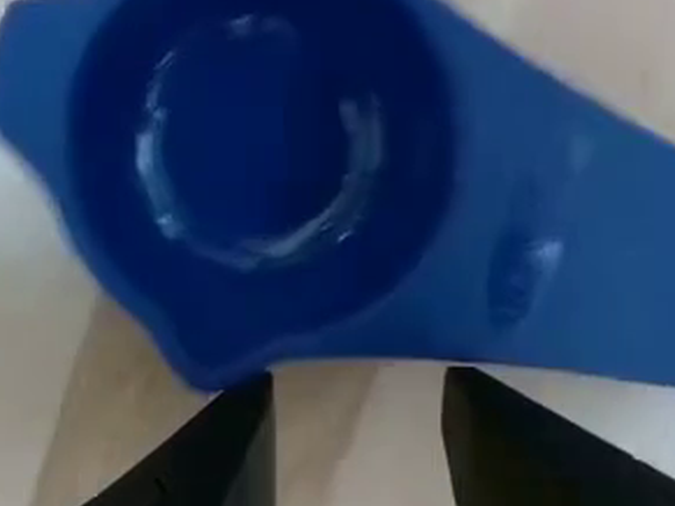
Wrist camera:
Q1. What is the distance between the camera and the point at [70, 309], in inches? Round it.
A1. Its depth is about 4 inches.

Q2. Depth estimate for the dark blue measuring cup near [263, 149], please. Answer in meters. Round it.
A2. I'd say 0.11 meters.

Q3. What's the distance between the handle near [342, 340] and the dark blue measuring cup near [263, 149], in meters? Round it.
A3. Roughly 0.03 meters.

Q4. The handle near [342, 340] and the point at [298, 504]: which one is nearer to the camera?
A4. It looks like the handle near [342, 340] is nearer.

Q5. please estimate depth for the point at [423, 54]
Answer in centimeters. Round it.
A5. Somewhere near 10 centimeters.

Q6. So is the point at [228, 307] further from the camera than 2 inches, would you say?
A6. yes

